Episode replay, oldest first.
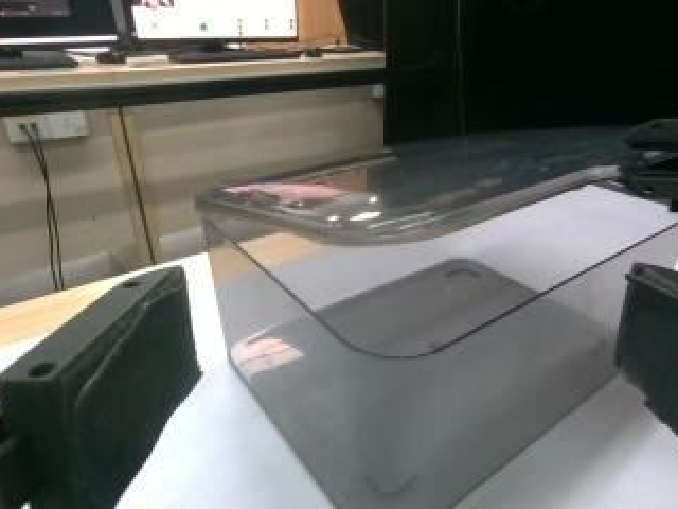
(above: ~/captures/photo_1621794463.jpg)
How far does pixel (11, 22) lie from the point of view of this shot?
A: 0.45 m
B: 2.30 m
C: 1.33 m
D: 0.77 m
C

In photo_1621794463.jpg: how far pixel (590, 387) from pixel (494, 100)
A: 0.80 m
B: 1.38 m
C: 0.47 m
B

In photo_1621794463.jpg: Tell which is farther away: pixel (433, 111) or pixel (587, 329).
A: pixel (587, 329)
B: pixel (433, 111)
B

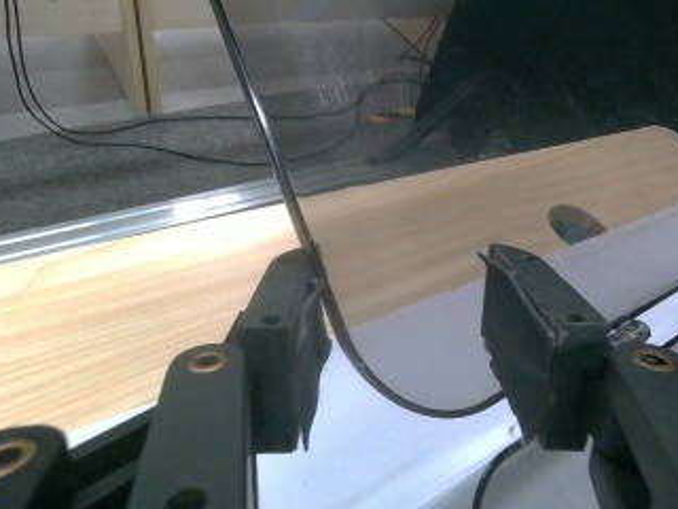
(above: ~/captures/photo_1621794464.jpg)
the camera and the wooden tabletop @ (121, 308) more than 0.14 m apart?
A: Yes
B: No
A

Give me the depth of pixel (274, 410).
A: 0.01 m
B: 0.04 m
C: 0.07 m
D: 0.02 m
C

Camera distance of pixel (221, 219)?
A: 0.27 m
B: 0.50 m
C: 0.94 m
A

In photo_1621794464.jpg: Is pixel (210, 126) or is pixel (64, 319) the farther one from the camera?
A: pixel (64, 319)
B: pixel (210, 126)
B

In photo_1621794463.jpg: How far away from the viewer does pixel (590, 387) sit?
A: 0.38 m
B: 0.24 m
B

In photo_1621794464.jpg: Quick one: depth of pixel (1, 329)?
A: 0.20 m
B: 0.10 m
A

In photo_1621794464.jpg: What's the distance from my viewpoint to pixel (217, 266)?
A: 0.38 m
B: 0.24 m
B

